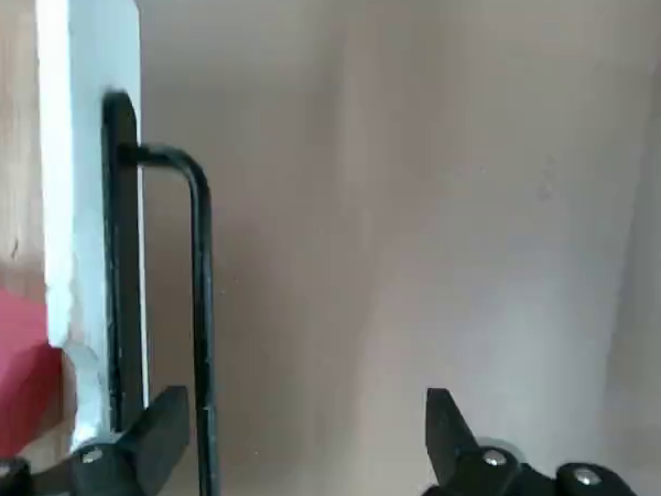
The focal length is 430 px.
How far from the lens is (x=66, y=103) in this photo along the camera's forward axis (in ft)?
0.403

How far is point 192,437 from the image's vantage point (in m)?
0.304

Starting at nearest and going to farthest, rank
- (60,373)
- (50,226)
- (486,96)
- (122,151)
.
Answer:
(50,226)
(122,151)
(60,373)
(486,96)

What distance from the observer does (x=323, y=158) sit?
1.061 ft

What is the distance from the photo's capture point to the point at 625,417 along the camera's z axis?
36.1 cm

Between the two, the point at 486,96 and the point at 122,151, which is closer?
the point at 122,151

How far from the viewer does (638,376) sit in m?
0.362

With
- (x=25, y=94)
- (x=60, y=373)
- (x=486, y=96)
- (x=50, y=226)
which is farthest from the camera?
(x=486, y=96)

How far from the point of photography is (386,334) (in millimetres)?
332

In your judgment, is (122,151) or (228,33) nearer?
(122,151)

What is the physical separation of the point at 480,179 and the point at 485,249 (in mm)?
56

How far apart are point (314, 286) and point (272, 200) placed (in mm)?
72

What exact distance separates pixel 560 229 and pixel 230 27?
301mm

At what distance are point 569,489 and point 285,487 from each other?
283mm

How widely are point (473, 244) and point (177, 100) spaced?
24.8cm

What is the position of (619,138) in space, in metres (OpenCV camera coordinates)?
(0.241, -0.091, 0.354)

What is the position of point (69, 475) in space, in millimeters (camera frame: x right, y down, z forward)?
(-57, 50, 91)

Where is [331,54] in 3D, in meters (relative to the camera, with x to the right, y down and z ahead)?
(0.001, -0.145, 0.323)

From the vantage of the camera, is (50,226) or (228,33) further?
(228,33)

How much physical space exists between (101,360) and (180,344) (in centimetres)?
18.5

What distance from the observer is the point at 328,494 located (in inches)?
12.89

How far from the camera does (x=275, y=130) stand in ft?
1.046

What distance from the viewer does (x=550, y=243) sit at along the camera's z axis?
348 millimetres
